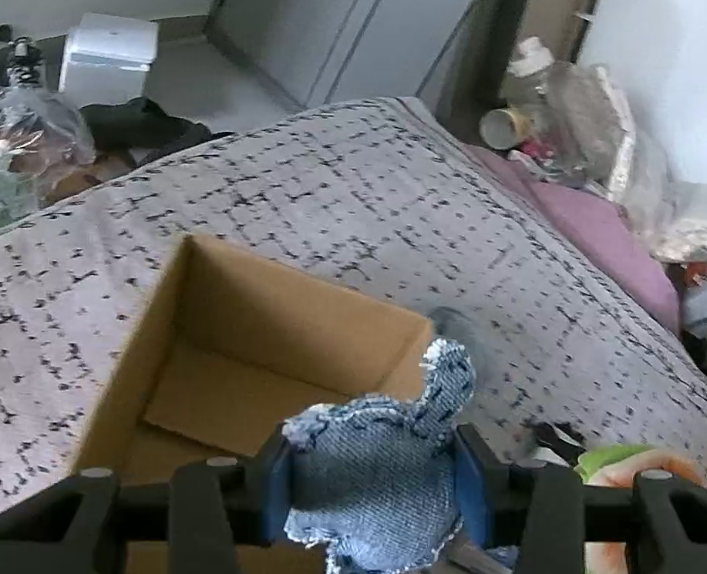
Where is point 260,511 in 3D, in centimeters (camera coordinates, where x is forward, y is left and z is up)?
(9.4, 1.7, -3.9)

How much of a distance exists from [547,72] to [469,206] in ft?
1.017

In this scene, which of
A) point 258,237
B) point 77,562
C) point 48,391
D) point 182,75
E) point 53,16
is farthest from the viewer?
point 182,75

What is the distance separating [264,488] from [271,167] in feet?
1.456

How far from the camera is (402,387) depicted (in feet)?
1.104

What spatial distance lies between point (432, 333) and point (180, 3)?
1.466 m

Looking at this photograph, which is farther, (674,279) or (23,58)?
(23,58)

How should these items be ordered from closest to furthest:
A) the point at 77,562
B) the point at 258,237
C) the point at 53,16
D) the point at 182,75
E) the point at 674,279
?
the point at 77,562 → the point at 258,237 → the point at 674,279 → the point at 53,16 → the point at 182,75

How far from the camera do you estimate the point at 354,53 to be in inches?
52.03

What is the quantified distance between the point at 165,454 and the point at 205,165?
265mm

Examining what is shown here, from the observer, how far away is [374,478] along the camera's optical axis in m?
0.128

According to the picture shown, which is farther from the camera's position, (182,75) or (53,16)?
(182,75)

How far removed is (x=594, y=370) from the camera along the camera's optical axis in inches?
20.66

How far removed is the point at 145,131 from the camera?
43.79 inches

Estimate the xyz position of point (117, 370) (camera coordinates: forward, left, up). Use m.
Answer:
(0.247, 0.109, -0.038)

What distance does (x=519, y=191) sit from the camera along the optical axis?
707 mm

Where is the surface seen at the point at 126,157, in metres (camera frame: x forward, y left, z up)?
(1.105, 0.472, 0.269)

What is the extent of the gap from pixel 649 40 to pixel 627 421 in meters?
0.785

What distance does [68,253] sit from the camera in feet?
1.222

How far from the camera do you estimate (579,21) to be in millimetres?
965

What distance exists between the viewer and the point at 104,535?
0.247ft

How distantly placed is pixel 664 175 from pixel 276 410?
76.1 centimetres

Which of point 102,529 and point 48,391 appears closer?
point 102,529
